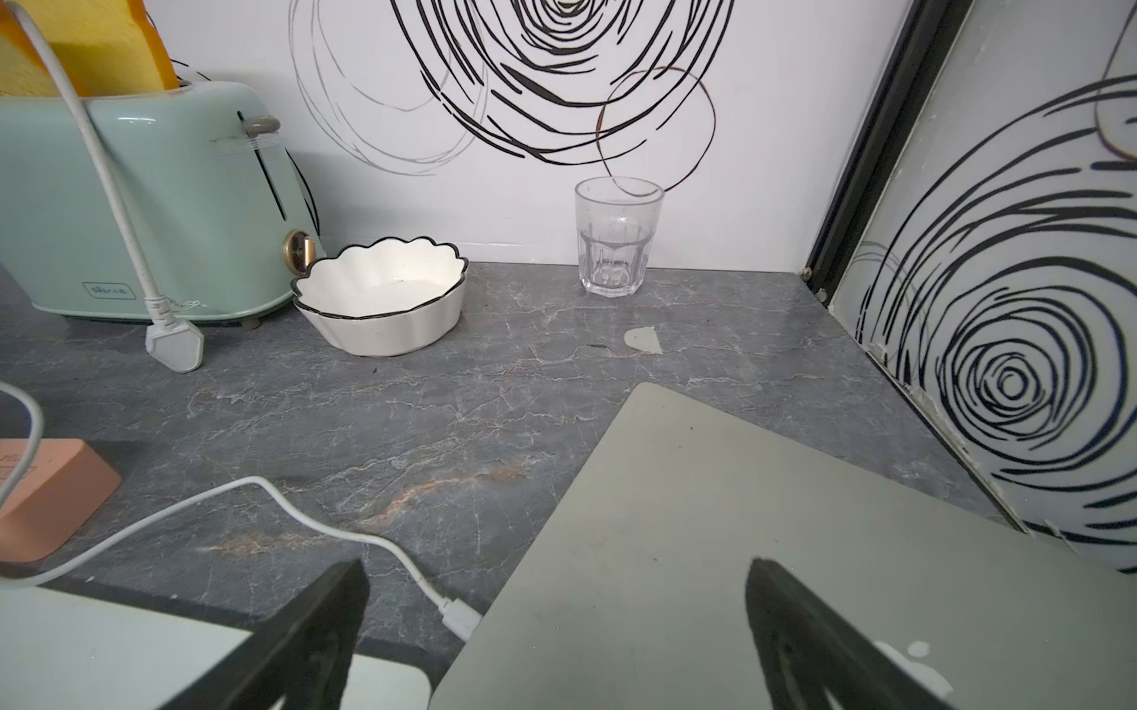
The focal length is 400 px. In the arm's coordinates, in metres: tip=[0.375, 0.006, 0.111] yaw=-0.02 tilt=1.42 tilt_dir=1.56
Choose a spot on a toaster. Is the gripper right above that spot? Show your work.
Toaster: pixel (222, 218)
Spot straight below the gripper: below the picture
Error right in the picture ≈ -0.258 m
Error up in the picture ≈ 0.250 m
Picture right, in the arm's axes = (cos(yaw), sin(yaw)) = (cos(-0.02), sin(-0.02)) = (1.000, -0.020)
Picture up, in the arm's axes = (-sin(yaw), cos(yaw)) = (0.020, 1.000)
Move = error right * picture right + error up * picture up = -0.258 * (1.000, -0.020) + 0.250 * (0.020, 1.000) = (-0.253, 0.255) m
New position = tip + move = (0.375, 0.006) + (-0.253, 0.255) = (0.122, 0.261) m
Distance to move = sqrt((-0.253)^2 + 0.255^2) = 0.359 m
Lined up (within 0.02 m)? 0.359 >= 0.02, so no
